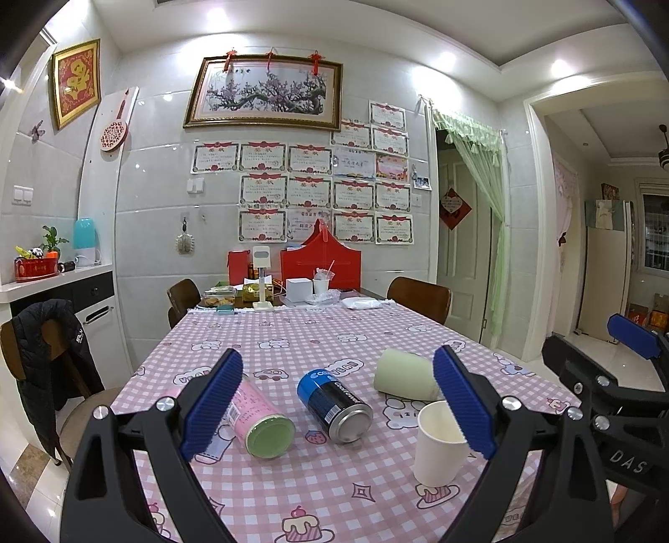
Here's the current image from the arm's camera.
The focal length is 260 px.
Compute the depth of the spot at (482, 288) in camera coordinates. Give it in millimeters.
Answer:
The camera is 2191 mm from the spot at (482, 288).
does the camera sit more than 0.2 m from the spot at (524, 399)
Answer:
Yes.
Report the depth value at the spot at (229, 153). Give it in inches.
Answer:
Somewhere near 50 in.
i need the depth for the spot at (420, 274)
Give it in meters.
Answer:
1.74 m, roughly.
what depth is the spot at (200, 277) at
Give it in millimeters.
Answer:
Approximately 1327 mm.
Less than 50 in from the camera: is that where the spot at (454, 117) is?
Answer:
No.
